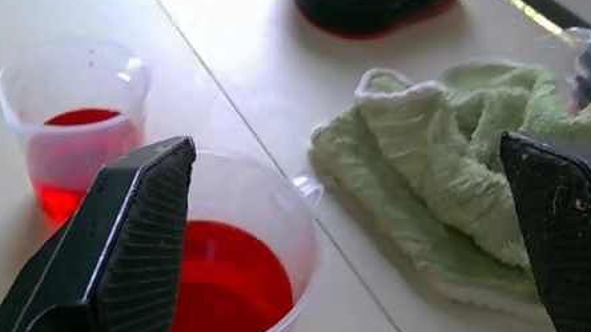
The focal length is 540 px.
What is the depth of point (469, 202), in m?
0.332
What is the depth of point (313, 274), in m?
0.222
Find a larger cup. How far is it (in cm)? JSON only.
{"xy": [73, 96], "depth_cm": 31.4}
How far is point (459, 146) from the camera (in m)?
0.357
